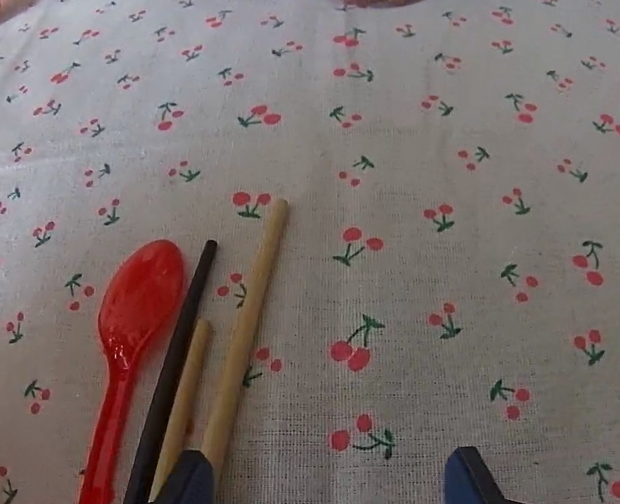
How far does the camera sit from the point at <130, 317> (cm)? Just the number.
15.2
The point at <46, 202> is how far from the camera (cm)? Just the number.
19.0
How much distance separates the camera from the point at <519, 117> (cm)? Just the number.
19.2
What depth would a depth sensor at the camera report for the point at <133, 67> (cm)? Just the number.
23.2
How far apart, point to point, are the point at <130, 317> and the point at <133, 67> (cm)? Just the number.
14.5
